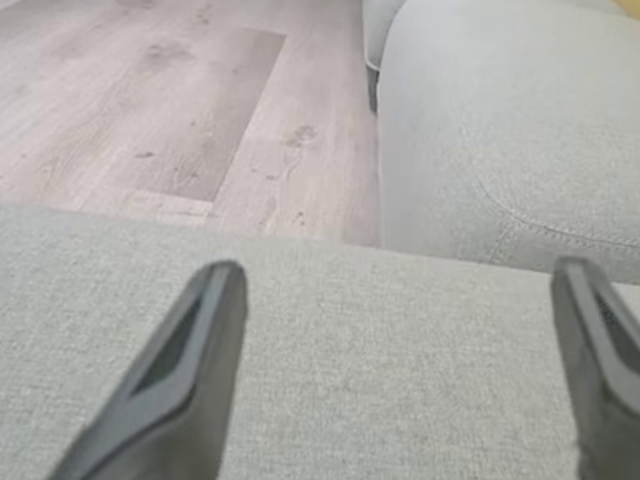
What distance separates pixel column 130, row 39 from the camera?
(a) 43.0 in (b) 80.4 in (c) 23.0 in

b

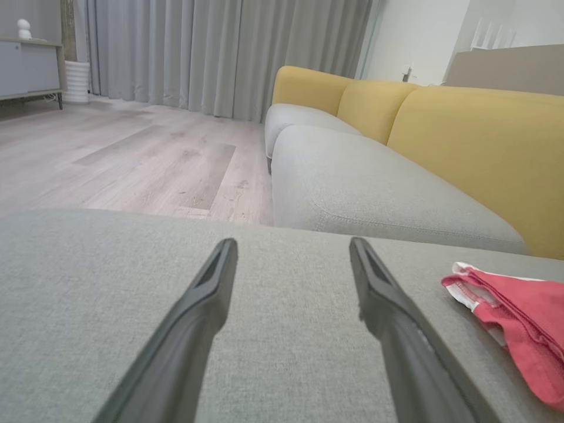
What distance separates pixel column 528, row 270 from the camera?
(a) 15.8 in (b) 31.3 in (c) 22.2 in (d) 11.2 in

a

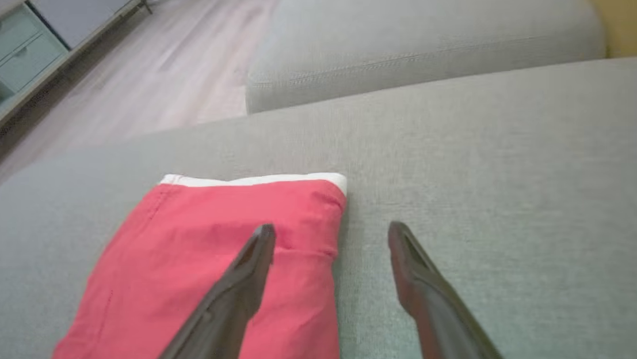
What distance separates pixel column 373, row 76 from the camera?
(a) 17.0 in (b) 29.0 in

a

